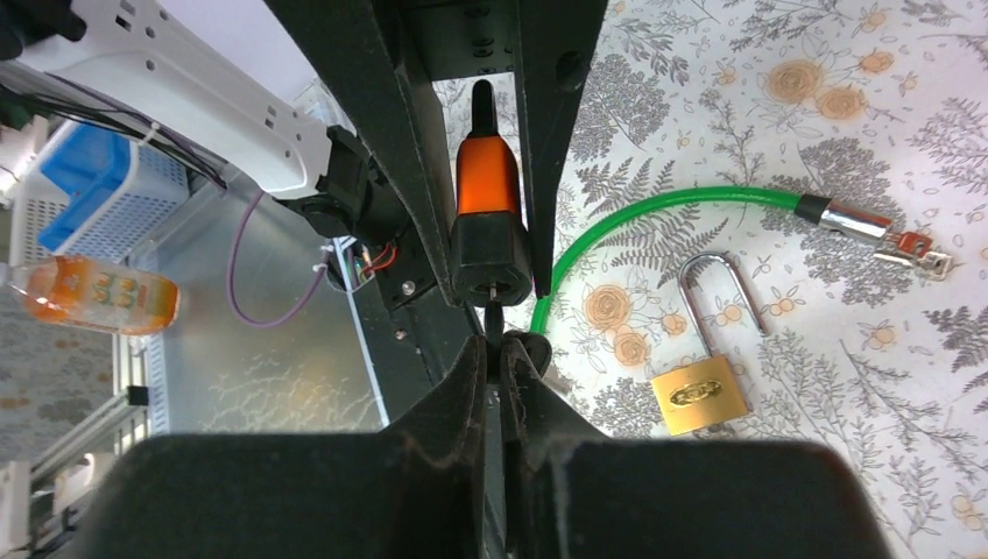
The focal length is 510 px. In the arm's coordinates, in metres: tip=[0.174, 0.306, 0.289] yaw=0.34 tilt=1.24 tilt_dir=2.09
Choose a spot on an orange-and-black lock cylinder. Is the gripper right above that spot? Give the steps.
Orange-and-black lock cylinder: pixel (492, 256)
Going straight down, the gripper lands at: (668, 411)
Error right in the image: about 0.009 m, after correcting for the viewing angle (in raw pixels, the point is left of the landing spot)
Error up in the image: about 0.020 m
Image right, in the arm's axes = (cos(yaw), sin(yaw)) = (cos(0.34), sin(0.34)) = (0.943, 0.333)
Image up, in the arm's axes = (-sin(yaw), cos(yaw)) = (-0.333, 0.943)
Move = error right * image right + error up * image up = 0.009 * (0.943, 0.333) + 0.020 * (-0.333, 0.943) = (0.002, 0.022) m
New position = tip + move = (0.174, 0.306) + (0.002, 0.022) = (0.176, 0.328) m
Distance to move = sqrt(0.002^2 + 0.022^2) = 0.022 m
Lined up (within 0.02 m)? 0.022 >= 0.02, so no
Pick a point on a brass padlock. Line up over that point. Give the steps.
Brass padlock: pixel (698, 393)
Going straight down, the gripper lands at: (668, 411)
Error right in the image: about 0.022 m
Error up in the image: about 0.012 m
Image right, in the arm's axes = (cos(yaw), sin(yaw)) = (cos(0.34), sin(0.34)) = (0.943, 0.333)
Image up, in the arm's axes = (-sin(yaw), cos(yaw)) = (-0.333, 0.943)
Move = error right * image right + error up * image up = 0.022 * (0.943, 0.333) + 0.012 * (-0.333, 0.943) = (0.017, 0.019) m
New position = tip + move = (0.174, 0.306) + (0.017, 0.019) = (0.191, 0.325) m
Distance to move = sqrt(0.017^2 + 0.019^2) = 0.025 m
Lined up already (within 0.02 m)? 0.025 >= 0.02, so no
